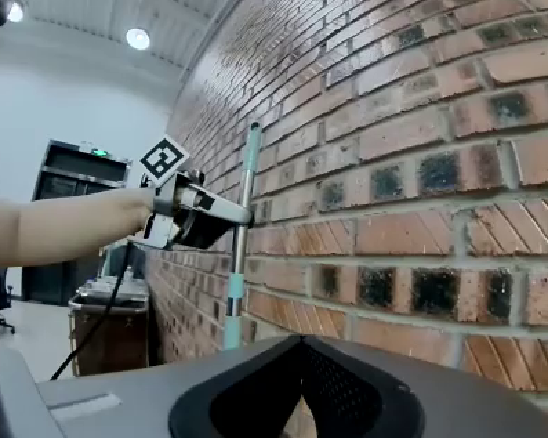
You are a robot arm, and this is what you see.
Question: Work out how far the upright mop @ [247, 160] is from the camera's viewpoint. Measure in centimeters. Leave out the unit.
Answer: 34.1

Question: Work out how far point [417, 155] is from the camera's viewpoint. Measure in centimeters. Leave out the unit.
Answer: 20.1

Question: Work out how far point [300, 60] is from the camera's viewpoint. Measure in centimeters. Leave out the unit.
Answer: 45.5

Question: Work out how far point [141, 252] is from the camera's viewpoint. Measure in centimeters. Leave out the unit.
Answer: 239.7

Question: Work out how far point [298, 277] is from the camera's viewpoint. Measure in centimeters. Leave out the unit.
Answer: 31.2

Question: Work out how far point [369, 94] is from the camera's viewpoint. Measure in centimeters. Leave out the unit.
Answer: 27.2

